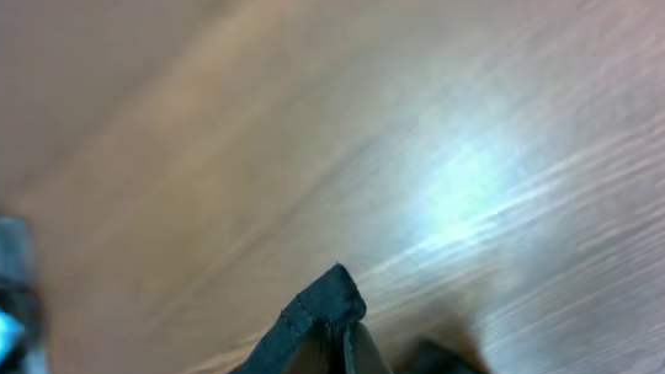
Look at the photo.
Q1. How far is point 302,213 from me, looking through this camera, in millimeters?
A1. 439 mm

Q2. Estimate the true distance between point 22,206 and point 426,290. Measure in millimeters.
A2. 653 mm

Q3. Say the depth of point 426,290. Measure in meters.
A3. 0.375 m

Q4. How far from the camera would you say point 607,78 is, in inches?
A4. 13.2 in

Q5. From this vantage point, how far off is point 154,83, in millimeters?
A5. 554 mm

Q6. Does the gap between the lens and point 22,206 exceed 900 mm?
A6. no

